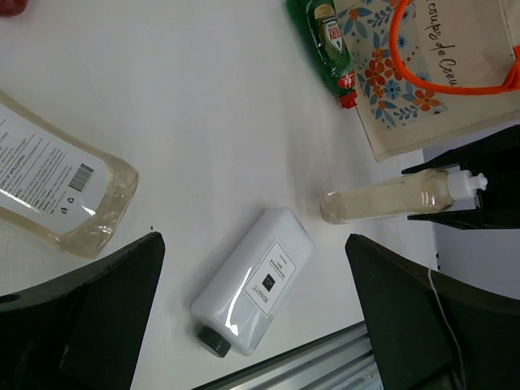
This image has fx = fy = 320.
> how far forward must the claw go to be level with the white bottle located at (236,308)
1. 4 cm 2. 9 cm
1. 4 cm
> The white bottle located at (236,308), left of the hand or right of it?
1. left 2. right
1. left
